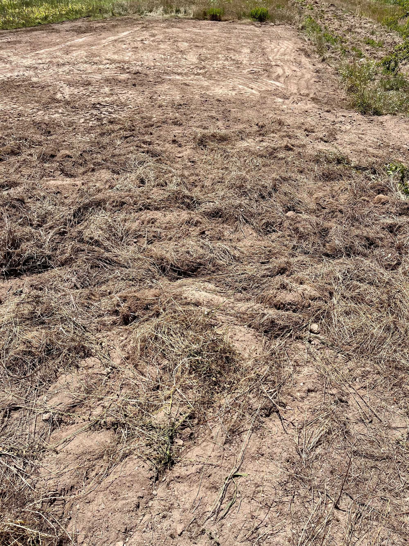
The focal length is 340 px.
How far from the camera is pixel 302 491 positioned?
1949 millimetres

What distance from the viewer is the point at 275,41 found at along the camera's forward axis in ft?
33.2

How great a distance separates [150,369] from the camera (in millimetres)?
2539

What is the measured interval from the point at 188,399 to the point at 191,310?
772mm

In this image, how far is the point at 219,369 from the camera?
8.20 feet

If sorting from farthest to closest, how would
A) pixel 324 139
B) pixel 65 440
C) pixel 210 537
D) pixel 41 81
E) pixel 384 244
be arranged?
1. pixel 41 81
2. pixel 324 139
3. pixel 384 244
4. pixel 65 440
5. pixel 210 537

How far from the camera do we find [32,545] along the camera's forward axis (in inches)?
68.5

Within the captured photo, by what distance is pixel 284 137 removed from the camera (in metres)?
5.47

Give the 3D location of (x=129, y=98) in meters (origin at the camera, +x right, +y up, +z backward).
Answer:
(-1.46, 3.38, -6.57)

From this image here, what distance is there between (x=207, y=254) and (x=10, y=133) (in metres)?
4.11

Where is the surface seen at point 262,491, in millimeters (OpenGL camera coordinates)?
(332, -1258, -1954)

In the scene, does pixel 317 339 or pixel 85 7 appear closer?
pixel 317 339

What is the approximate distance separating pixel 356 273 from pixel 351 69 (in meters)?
6.69

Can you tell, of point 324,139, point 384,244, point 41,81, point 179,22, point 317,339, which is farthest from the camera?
point 179,22

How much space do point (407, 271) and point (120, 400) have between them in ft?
9.48

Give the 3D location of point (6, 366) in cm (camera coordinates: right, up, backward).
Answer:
(-146, -69, -250)

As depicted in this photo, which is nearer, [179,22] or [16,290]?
[16,290]

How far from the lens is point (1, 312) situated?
9.32 feet

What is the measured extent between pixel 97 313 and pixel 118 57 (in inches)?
318

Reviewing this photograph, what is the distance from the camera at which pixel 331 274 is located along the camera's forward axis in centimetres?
326

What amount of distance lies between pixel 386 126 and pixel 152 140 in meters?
4.05

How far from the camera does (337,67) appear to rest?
819 cm

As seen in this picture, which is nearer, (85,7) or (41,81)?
(41,81)
